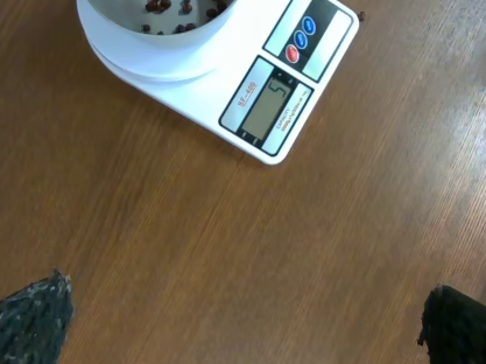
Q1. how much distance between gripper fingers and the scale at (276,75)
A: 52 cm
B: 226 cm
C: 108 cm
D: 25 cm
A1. D: 25 cm

